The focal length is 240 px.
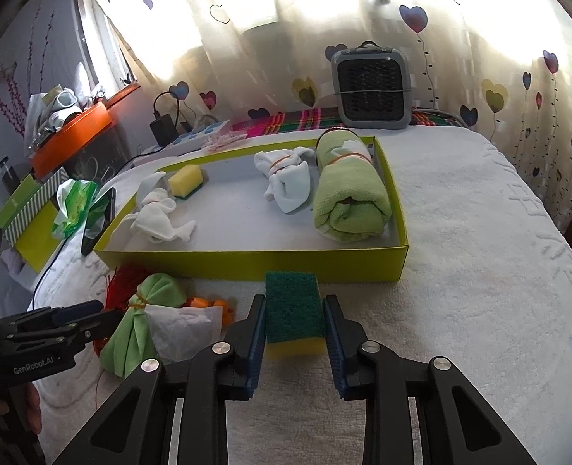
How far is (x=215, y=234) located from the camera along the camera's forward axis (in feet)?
0.674

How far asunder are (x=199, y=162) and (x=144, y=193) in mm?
78

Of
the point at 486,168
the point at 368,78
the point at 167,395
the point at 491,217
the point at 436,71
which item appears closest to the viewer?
the point at 167,395

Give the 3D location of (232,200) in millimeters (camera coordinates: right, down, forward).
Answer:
(-55, -33, 237)

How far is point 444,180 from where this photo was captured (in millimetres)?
195

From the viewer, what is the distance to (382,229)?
0.146m

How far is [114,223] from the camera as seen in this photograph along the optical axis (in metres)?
0.217

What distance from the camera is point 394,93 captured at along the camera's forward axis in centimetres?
27.2

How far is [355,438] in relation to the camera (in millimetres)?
80

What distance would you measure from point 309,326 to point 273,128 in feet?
1.314

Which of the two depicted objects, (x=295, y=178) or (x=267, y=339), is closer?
(x=267, y=339)

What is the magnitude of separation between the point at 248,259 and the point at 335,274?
0.053 metres

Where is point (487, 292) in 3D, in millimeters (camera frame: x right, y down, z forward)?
(133, 38, 112)

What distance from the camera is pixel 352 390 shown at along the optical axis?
6.2cm

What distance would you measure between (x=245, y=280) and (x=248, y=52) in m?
0.450

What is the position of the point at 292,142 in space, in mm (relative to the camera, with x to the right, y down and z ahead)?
(6, -94, 239)

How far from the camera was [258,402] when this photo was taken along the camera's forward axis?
10.4 centimetres

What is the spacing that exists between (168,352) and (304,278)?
0.092 m

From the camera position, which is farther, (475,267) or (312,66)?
(312,66)

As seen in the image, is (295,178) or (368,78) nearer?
(295,178)

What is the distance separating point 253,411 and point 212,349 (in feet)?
0.200

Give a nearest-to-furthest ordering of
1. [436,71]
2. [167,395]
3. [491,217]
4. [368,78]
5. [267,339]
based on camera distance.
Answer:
[167,395] < [267,339] < [491,217] < [368,78] < [436,71]

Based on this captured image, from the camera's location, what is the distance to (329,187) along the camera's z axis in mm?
147
